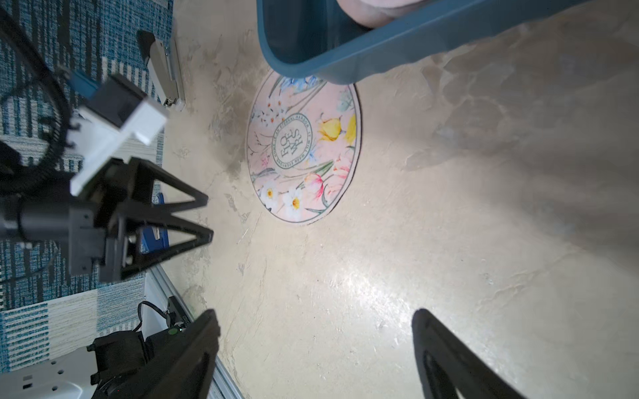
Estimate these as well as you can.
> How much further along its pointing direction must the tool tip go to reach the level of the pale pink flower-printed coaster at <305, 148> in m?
About 0.181 m along the axis.
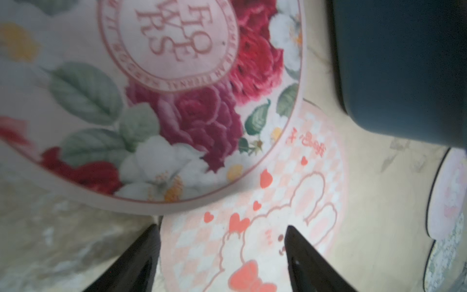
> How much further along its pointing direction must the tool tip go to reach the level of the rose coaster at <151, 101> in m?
About 0.013 m along the axis.
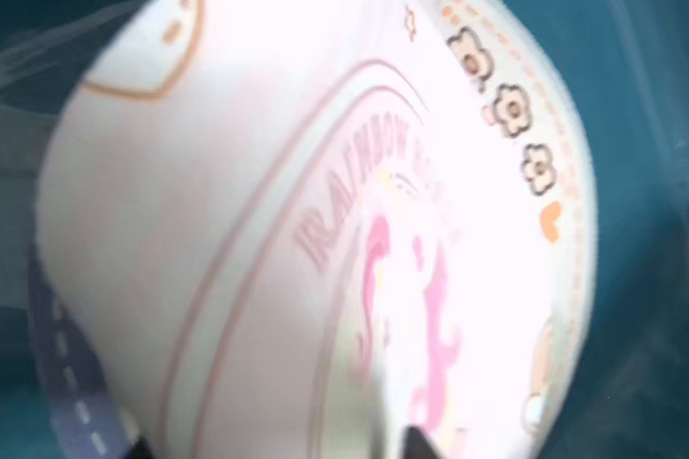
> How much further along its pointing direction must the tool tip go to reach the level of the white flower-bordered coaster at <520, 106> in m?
About 0.093 m along the axis.
